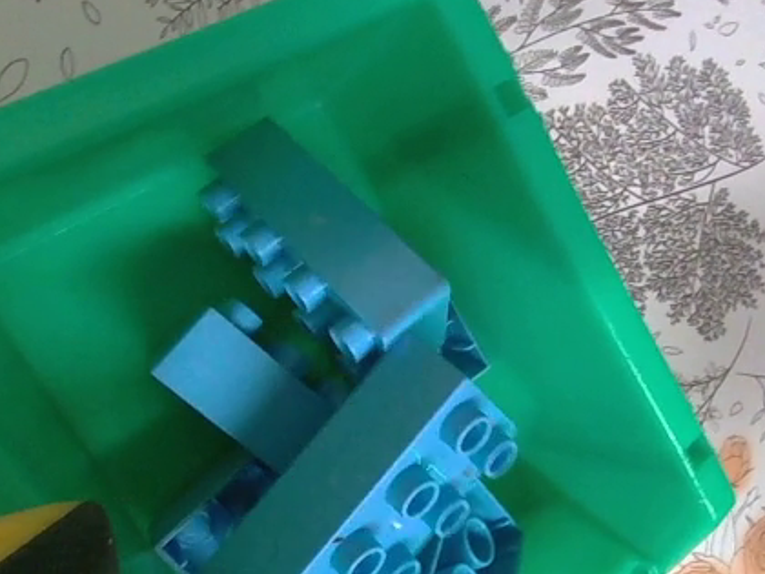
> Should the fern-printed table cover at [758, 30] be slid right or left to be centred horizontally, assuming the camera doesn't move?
left
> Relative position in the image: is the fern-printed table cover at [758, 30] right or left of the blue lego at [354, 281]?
right
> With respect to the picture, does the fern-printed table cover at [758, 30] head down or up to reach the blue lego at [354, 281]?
down
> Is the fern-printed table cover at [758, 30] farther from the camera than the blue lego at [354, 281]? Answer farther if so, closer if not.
farther
